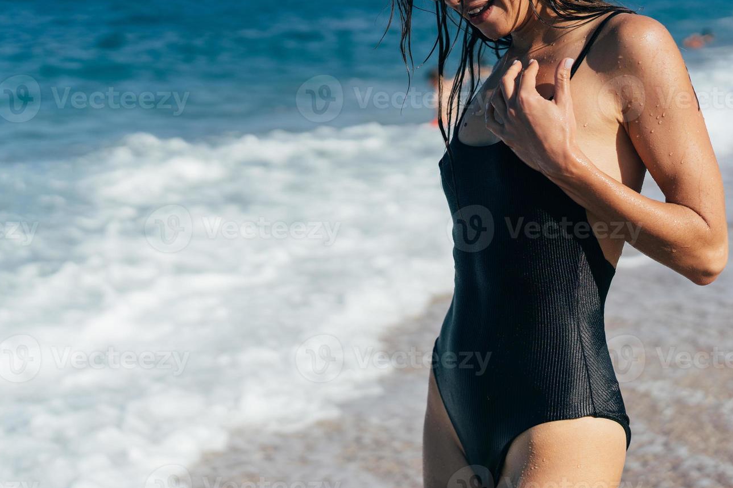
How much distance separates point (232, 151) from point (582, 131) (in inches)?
386

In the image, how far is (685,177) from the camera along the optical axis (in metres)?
1.47

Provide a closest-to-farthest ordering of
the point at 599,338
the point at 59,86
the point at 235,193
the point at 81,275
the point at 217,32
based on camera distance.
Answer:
1. the point at 599,338
2. the point at 81,275
3. the point at 235,193
4. the point at 59,86
5. the point at 217,32

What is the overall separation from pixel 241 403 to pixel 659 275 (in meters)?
3.35

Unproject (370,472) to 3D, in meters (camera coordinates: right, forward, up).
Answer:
(0.02, 3.73, -1.09)

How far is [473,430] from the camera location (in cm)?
175

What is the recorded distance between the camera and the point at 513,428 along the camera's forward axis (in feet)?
5.37

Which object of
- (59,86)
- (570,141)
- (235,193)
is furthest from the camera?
(59,86)

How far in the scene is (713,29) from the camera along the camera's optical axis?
30.3 metres

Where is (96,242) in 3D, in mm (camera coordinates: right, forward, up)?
(-2420, 6996, 15)

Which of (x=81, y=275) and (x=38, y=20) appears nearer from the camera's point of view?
(x=81, y=275)

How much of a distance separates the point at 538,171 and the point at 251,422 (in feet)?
10.1

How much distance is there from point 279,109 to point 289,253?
369 inches

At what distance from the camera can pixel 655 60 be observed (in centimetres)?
144

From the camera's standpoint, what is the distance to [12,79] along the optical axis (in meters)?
17.3

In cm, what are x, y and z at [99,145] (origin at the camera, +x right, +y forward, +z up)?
(-389, 1139, 143)

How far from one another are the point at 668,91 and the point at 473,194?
0.42 meters

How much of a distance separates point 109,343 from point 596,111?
4413mm

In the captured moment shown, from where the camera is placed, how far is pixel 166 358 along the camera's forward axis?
493 centimetres

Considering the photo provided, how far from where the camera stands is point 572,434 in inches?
61.1

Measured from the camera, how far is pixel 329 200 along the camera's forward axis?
27.5 feet

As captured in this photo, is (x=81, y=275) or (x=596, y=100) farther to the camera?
(x=81, y=275)

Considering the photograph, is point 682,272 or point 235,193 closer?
point 682,272
